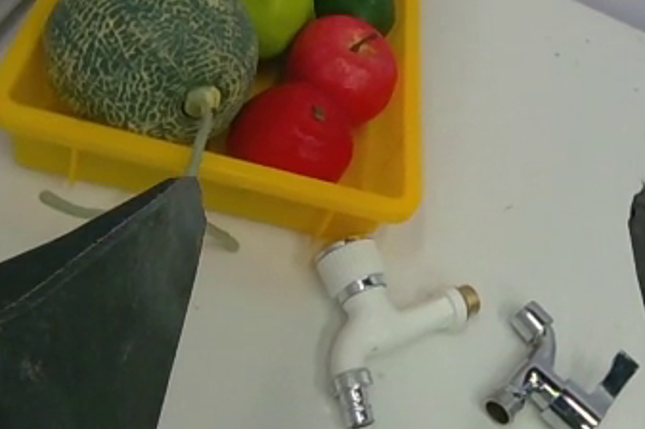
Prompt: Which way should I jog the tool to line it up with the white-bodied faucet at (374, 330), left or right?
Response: left

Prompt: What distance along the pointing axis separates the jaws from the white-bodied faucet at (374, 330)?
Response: 0.096 meters

